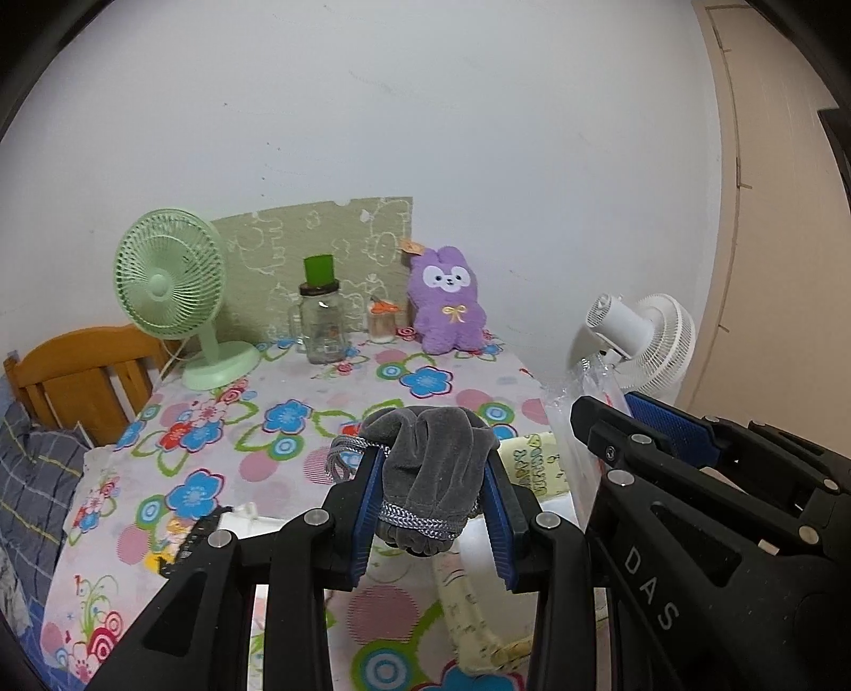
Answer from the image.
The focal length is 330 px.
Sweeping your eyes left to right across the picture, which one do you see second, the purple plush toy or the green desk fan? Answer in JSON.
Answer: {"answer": "the purple plush toy"}
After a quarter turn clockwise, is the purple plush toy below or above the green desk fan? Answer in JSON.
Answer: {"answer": "below"}
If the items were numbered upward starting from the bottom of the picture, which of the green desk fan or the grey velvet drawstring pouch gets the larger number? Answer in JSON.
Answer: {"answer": "the green desk fan"}
